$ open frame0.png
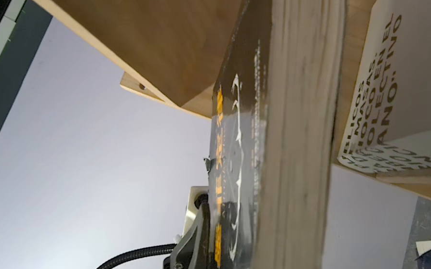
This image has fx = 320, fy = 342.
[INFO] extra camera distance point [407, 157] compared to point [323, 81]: 118 millimeters
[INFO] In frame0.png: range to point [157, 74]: 257 millimeters
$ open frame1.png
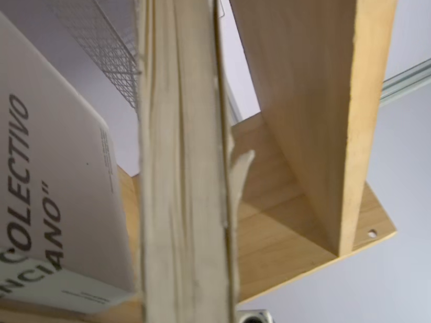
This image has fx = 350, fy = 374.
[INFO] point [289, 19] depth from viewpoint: 182 millimeters
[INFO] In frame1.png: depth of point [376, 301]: 752 millimeters
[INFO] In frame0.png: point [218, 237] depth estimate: 189 millimeters
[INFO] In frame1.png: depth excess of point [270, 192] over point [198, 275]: 358 millimeters
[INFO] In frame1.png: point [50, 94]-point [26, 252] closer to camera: Point [26, 252]
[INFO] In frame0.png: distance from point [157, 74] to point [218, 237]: 127 millimeters
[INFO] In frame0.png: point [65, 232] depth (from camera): 782 millimeters
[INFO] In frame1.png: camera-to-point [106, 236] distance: 249 millimeters
